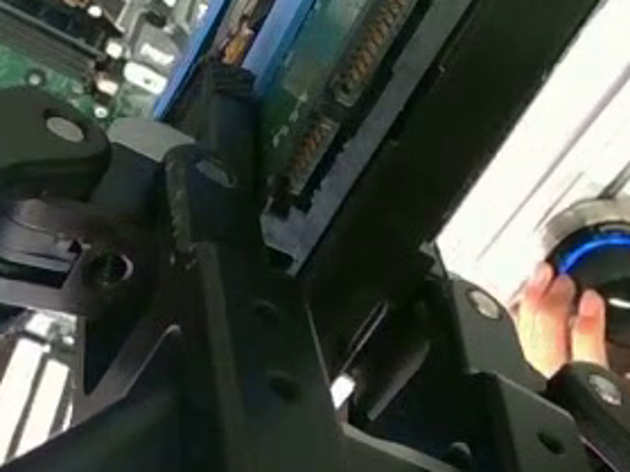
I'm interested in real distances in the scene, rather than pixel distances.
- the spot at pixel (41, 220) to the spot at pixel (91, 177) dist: 0.009 meters
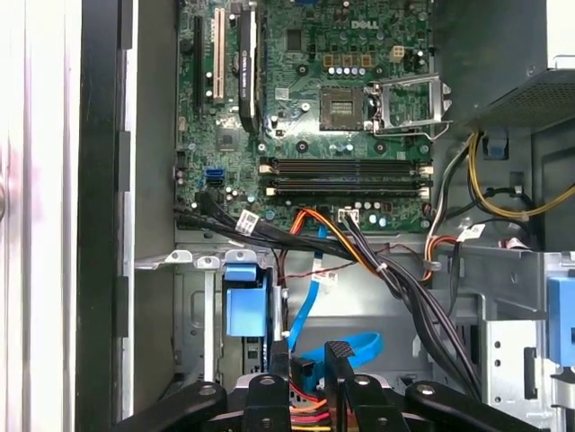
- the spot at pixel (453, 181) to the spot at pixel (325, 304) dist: 0.175 meters
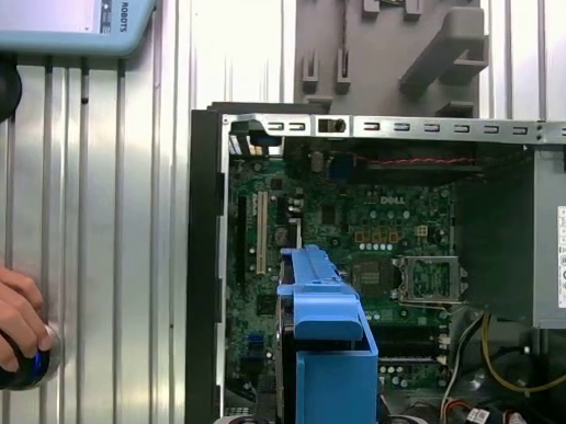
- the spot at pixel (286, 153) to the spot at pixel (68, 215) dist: 0.251 meters
